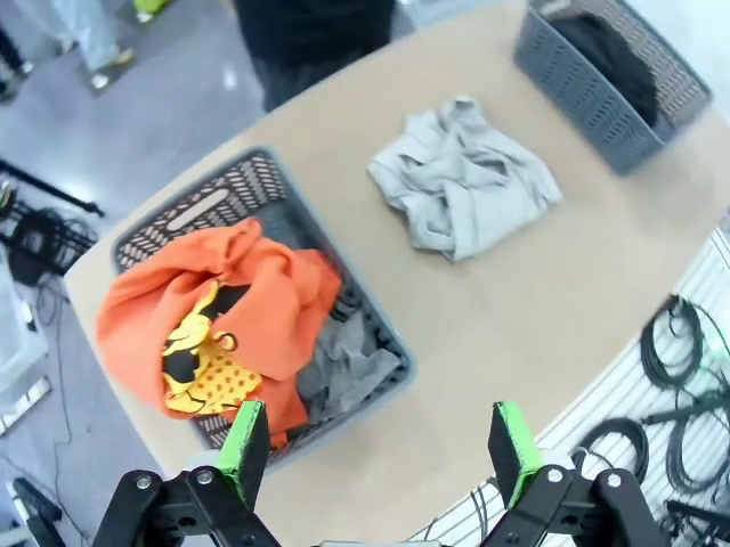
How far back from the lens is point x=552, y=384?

49.3 cm

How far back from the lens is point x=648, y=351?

62.4 cm

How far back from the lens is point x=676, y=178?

55.4 cm

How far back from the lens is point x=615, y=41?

50.0 cm

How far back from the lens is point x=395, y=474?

47.4 cm

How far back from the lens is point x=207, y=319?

30.1 cm

